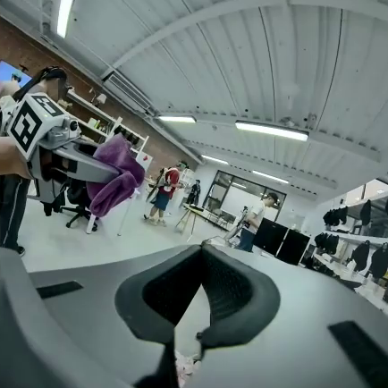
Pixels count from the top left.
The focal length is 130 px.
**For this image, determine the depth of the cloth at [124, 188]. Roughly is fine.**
0.19 m

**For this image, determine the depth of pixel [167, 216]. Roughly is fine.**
4.38 m

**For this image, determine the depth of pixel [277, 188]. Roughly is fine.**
4.62 m

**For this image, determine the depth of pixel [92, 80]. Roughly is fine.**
2.51 m

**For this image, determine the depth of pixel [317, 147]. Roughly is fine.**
1.94 m

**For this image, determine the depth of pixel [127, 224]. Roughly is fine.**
2.60 m

